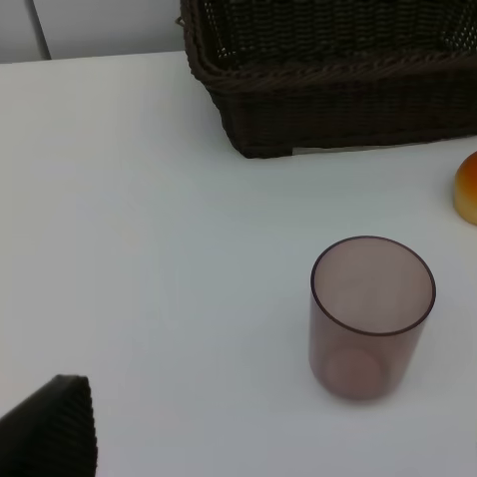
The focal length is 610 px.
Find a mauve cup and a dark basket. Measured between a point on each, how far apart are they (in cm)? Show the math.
Mauve cup: pixel (372, 284), depth ≈ 38.2 cm
Dark basket: pixel (299, 74), depth ≈ 45.4 cm
Difference across the image ≈ 15.7 cm
Depth difference = 45.4 - 38.2 = 7.2 cm
Straight-line distance = √(difference across the image² + depth difference²) = √(15.7² + 7.2²) = 17.3 cm
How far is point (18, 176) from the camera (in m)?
0.524
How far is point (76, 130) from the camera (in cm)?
56.3
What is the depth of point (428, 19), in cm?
62.3
